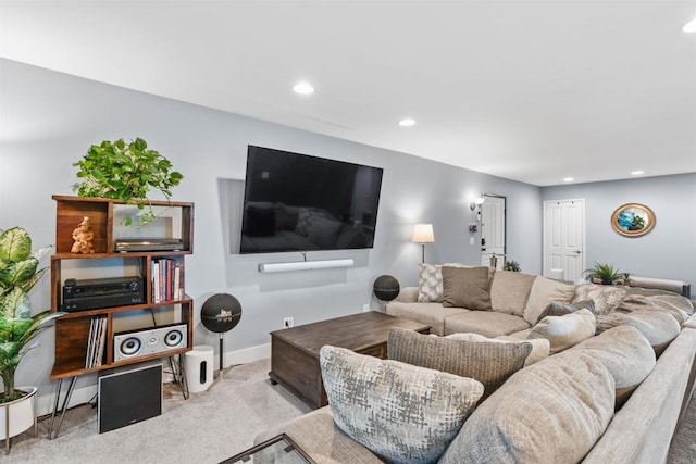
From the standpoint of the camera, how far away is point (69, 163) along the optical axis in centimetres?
241

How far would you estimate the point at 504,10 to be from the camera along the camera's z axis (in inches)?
65.1

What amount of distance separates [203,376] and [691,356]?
2923mm

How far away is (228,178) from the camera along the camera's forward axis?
3.14 meters

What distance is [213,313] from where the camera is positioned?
9.00 feet

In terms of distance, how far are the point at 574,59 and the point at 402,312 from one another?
103 inches

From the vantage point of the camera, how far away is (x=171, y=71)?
2330 mm

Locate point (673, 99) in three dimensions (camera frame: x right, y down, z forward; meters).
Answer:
(2.59, -1.06, 2.71)

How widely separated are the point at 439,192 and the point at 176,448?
4.41m

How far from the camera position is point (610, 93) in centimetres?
261

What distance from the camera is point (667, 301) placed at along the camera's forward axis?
210cm

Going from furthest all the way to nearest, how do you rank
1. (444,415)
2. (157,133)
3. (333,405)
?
(157,133)
(333,405)
(444,415)

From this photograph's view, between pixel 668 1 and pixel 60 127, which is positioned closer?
pixel 668 1

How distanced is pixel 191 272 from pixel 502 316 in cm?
287

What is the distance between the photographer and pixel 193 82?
249 cm

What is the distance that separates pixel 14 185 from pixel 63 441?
1635 mm

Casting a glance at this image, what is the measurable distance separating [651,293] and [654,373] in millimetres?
1568

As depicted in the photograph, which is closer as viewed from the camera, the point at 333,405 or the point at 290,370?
the point at 333,405

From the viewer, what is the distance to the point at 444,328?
320cm

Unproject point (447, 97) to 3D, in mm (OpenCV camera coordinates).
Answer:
(793, -1075, 2713)

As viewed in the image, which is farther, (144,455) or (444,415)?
(144,455)

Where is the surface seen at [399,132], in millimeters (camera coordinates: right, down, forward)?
(554, -1073, 3650)

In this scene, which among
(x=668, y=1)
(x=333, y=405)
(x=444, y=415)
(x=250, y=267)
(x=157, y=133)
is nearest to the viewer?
(x=444, y=415)
